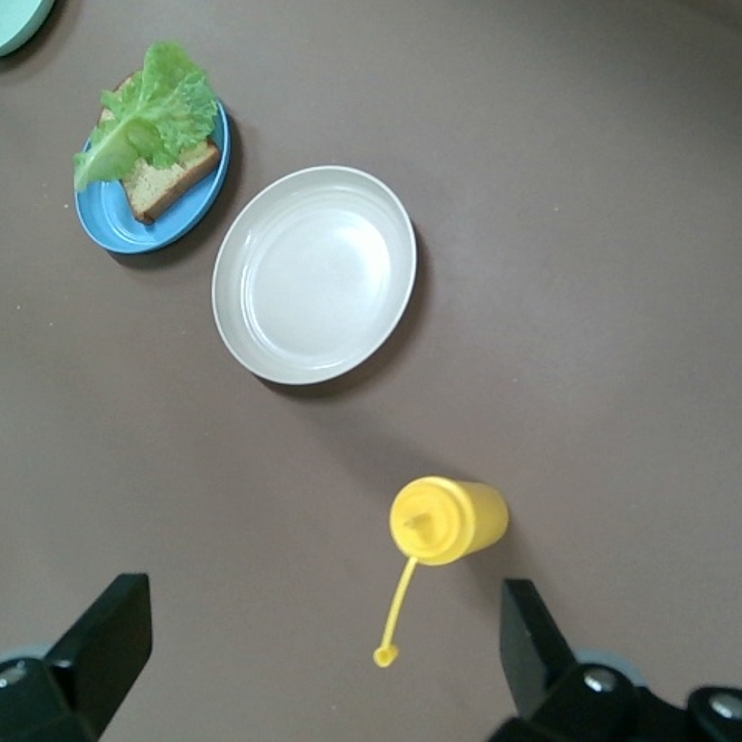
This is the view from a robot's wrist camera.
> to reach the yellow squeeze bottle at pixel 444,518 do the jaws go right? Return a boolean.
True
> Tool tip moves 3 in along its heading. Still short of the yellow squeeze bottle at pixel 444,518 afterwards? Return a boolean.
True
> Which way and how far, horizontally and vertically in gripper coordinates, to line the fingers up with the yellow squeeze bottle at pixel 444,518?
Right: 2.0 in, down: 1.3 in
